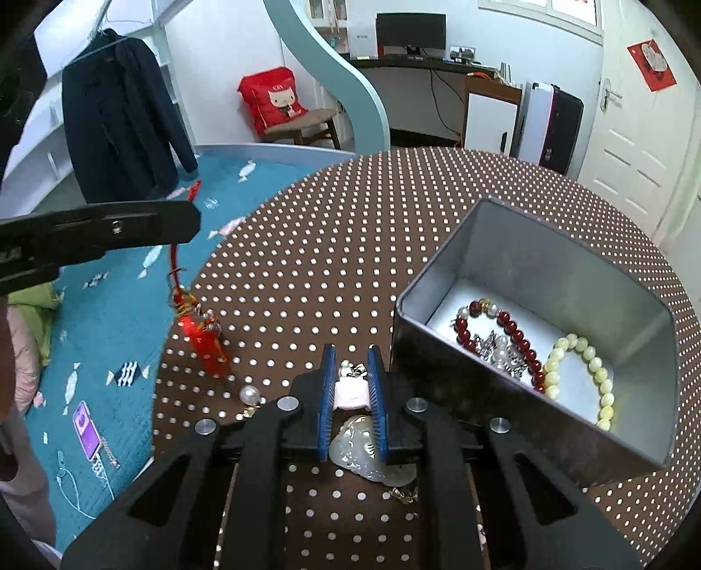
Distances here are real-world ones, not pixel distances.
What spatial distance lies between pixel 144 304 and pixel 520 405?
791 millimetres

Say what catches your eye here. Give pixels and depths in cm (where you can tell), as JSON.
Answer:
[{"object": "pale translucent jade pendant", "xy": [355, 447], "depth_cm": 11.1}, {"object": "open grey metal box", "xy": [526, 280], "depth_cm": 13.8}, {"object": "white pearl", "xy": [249, 393], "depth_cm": 13.3}, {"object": "round table", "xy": [438, 210], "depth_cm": 23.6}, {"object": "small silver trinket", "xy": [357, 371]}]

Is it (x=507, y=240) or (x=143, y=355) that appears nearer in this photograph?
(x=507, y=240)

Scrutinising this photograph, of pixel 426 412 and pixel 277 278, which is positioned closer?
pixel 426 412

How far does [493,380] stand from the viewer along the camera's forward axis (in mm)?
78

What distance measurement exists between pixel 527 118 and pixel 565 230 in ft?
4.65

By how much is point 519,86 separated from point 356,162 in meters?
1.83

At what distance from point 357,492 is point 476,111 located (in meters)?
1.56

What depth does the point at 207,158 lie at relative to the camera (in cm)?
114.8

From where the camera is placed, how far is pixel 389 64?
1263 mm

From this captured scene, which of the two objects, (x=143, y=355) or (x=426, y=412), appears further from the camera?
(x=143, y=355)

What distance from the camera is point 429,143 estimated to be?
1940 mm

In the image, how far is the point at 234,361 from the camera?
155mm

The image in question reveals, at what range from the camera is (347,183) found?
0.919 ft

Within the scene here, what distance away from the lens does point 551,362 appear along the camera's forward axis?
0.12 m

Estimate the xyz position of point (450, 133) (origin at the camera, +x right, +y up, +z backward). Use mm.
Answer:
(790, 1202, -1798)

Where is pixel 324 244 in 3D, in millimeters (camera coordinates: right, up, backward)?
(-21, 33, -215)

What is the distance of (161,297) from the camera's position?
584 millimetres
